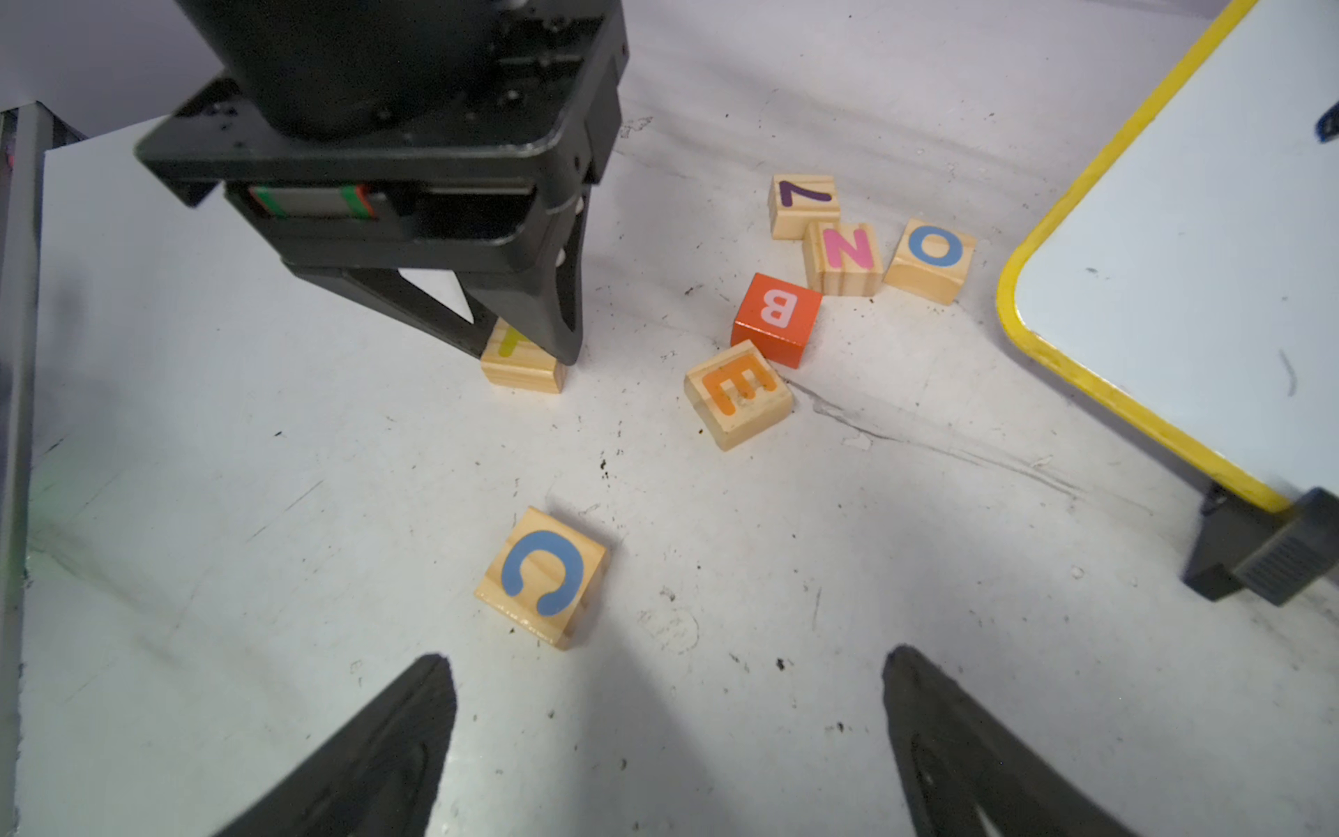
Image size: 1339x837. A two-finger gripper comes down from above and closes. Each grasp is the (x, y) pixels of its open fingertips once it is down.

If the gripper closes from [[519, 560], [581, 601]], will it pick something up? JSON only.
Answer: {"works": false, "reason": "too_narrow"}

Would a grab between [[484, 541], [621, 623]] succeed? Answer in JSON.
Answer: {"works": true}

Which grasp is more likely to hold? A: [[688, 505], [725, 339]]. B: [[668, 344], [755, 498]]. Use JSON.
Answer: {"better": "B", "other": "blocked"}

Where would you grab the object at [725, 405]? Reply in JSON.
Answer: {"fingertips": [[654, 405], [813, 395]]}

